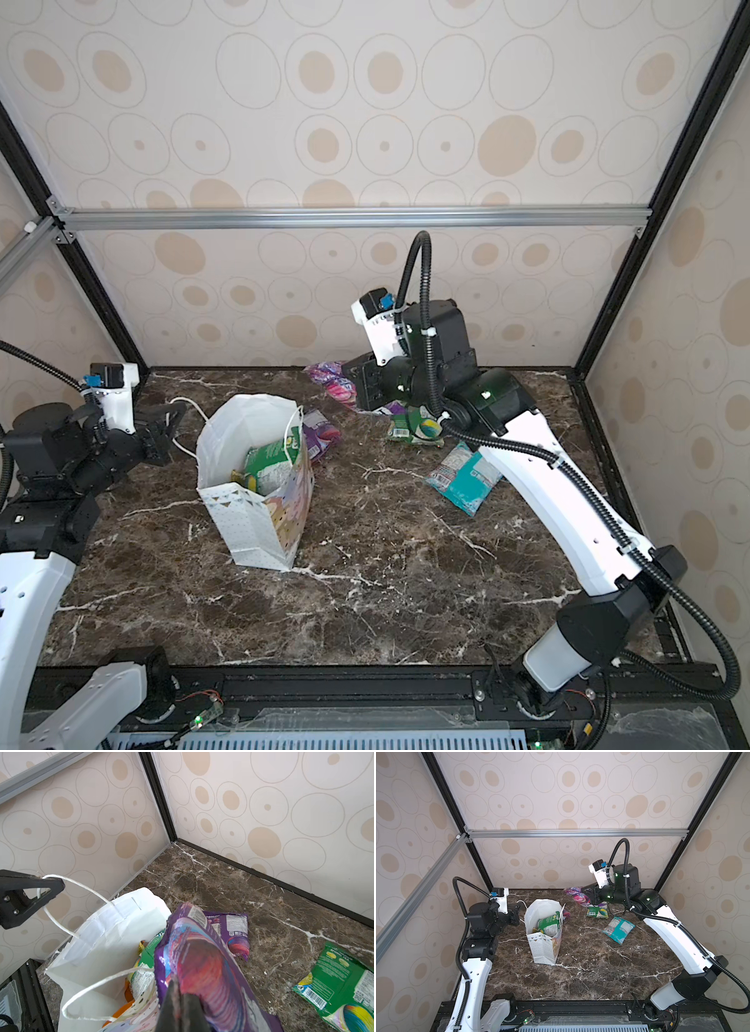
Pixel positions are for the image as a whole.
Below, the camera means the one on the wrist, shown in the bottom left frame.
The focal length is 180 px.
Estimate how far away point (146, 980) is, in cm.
31.7
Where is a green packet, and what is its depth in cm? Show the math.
Pixel: (347, 988)
Edges: (328, 1023), (367, 968)
Size in pixels = √((367 − 328)² + (1023 − 968)²) = 67 px
Physical size ≈ 13.7 cm
Depth = focal length × physical size ÷ size in pixels = 180 × 13.7 ÷ 67 = 36.8 cm
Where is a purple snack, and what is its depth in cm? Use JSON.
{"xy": [202, 971], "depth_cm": 9.9}
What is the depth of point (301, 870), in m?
0.525
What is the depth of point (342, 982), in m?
0.363
